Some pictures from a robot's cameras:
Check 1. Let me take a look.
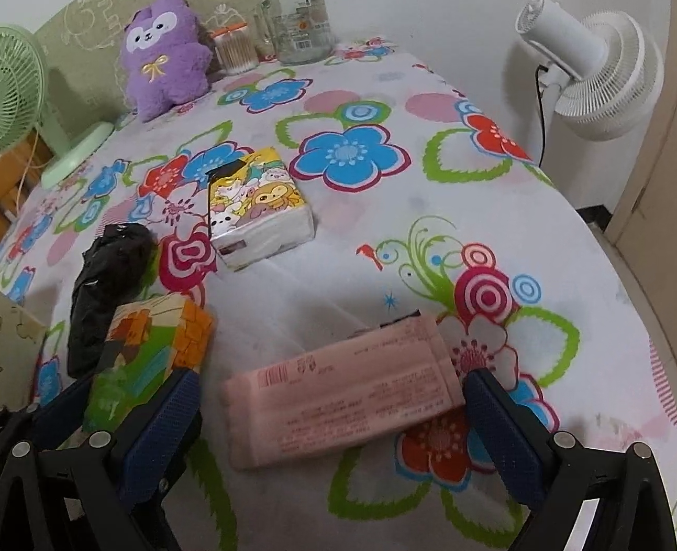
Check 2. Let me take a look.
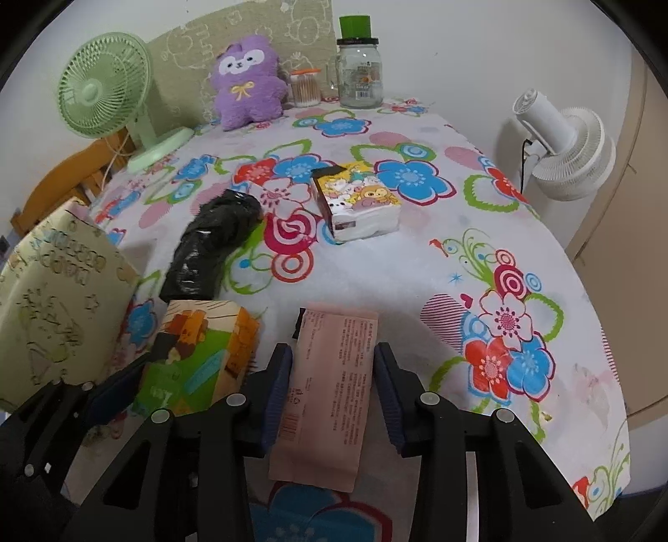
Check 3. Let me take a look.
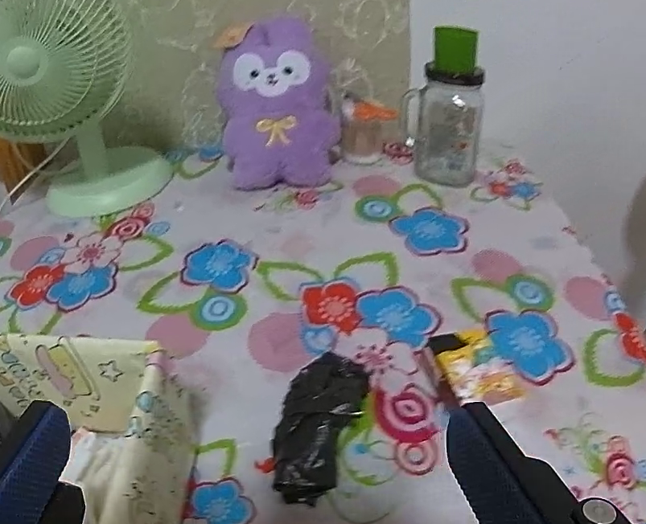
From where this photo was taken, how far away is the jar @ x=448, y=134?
0.553 m.
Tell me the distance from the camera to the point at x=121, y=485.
0.181 m.
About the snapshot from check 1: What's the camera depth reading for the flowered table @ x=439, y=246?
0.153 m.
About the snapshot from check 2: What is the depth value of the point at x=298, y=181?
0.233 m.
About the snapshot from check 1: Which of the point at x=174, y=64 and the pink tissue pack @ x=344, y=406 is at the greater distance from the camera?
The point at x=174, y=64.
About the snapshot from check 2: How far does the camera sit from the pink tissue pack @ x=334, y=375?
0.113 m.
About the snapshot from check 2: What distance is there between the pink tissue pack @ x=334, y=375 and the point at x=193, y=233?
0.133 m.
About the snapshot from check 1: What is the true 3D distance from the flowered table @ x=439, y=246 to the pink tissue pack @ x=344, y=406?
0.089 m.
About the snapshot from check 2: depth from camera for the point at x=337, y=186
0.181 m.
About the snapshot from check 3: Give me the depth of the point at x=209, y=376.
0.354 m.
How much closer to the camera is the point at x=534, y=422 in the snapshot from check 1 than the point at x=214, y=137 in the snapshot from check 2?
0.307 m.
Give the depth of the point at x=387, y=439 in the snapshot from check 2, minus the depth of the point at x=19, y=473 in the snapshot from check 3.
0.030 m.
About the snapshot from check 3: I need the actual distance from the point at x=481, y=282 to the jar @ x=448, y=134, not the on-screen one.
0.199 m.
